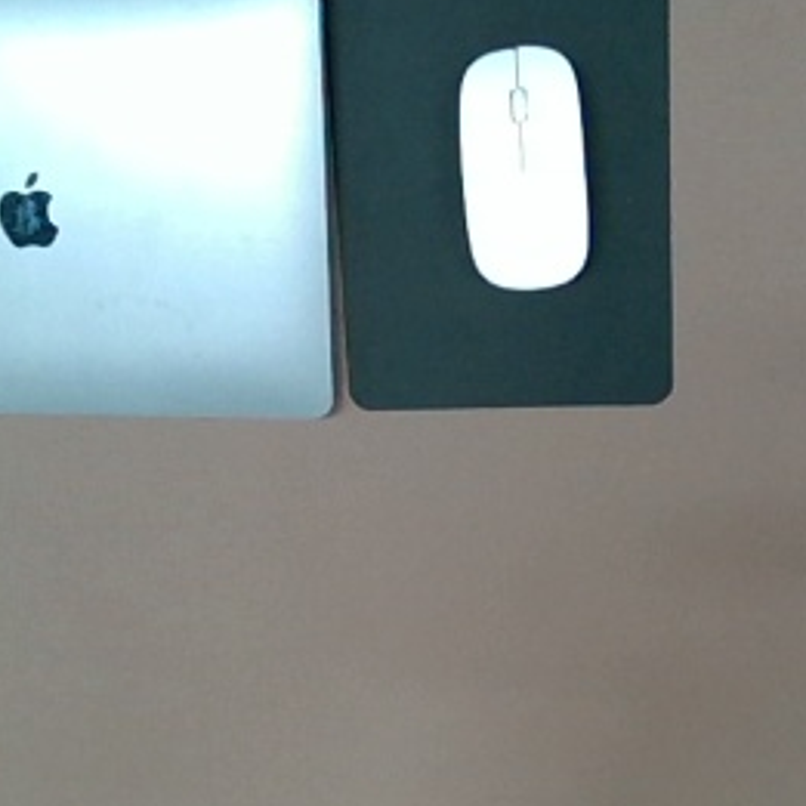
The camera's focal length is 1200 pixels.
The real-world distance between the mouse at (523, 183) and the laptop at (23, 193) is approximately 248 mm.
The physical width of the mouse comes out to 58 mm.
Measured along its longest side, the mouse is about 113 mm.
